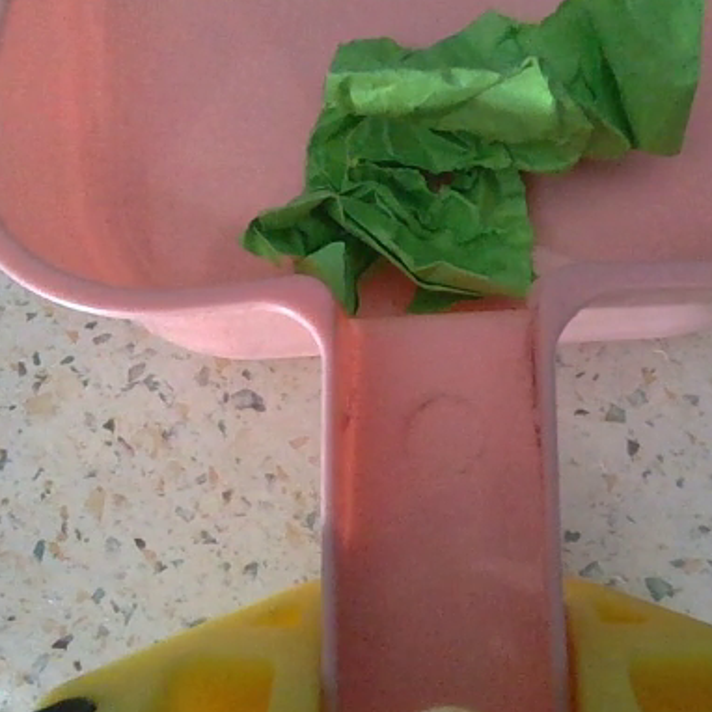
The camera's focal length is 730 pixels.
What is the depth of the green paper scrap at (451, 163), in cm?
11.6
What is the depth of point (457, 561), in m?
0.081
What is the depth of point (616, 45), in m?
0.114
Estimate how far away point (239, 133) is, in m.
0.132
